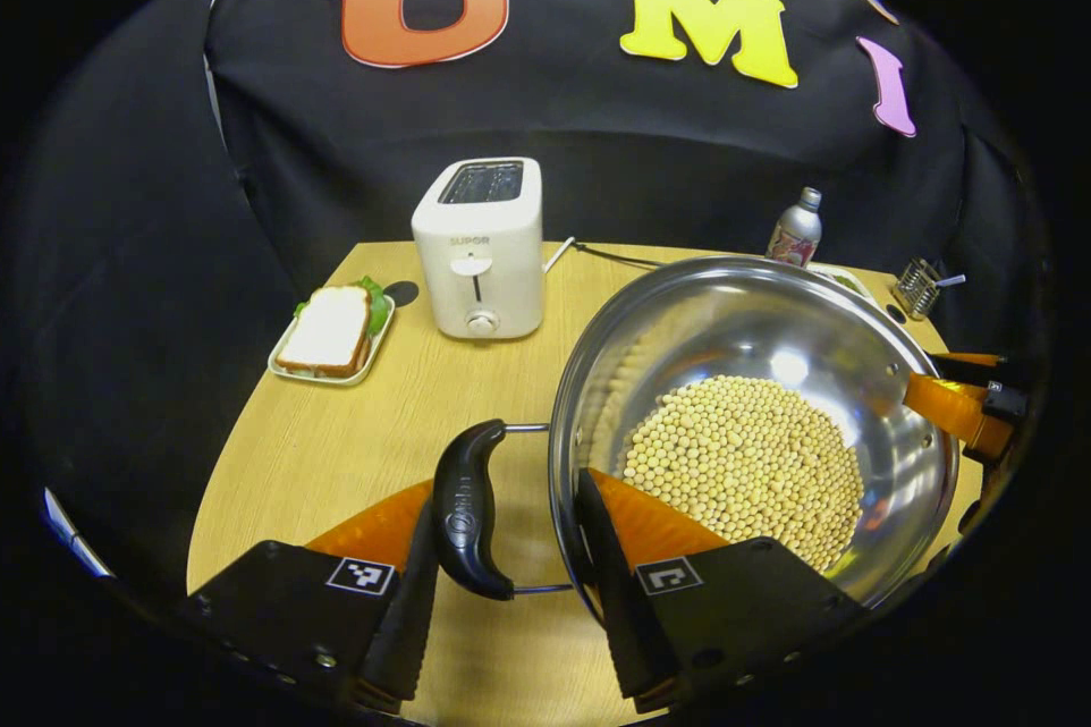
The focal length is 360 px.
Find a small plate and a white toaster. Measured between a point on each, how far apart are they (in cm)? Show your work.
Small plate: at (358, 373), depth ~ 33.1 cm
White toaster: at (480, 251), depth ~ 30.1 cm
Difference in the image plane ~ 17.9 cm
Depth difference = 33.1 - 30.1 = 3.0 cm
Total distance = sqrt(difference in the image plane**2 + depth difference**2) = sqrt(17.9**2 + 3.0**2) = 18.1 cm
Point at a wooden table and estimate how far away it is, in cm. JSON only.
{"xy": [313, 454], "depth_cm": 28.0}
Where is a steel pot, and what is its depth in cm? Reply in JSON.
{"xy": [768, 330], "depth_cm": 20.2}
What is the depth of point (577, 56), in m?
0.405
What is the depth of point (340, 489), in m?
0.256
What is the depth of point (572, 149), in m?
0.526
